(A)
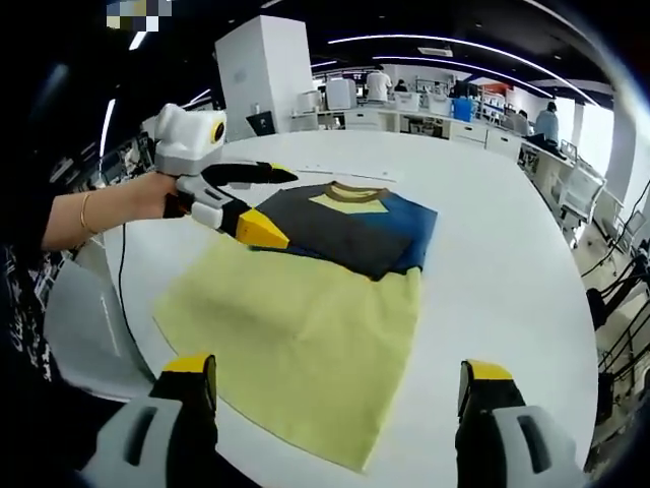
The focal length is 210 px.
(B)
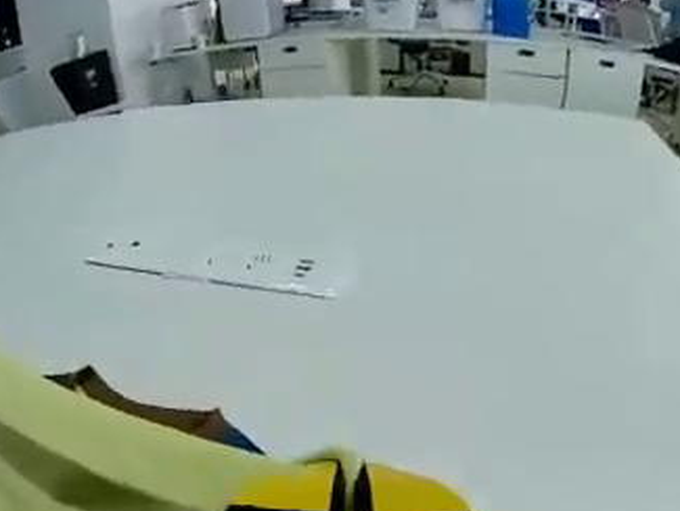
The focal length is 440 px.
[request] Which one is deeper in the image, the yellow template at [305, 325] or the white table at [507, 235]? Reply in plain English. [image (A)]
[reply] The white table.
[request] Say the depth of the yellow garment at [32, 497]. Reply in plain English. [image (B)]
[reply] Its depth is about 7.0 inches.
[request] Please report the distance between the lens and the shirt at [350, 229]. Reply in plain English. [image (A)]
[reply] Close to 13.2 inches.
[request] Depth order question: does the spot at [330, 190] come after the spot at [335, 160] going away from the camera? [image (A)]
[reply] no
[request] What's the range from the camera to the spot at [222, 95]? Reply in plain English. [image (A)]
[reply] 86.6 inches from the camera.
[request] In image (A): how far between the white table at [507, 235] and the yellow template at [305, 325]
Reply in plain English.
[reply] Around 14.7 inches.
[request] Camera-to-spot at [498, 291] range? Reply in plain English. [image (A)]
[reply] 8.7 inches, roughly.
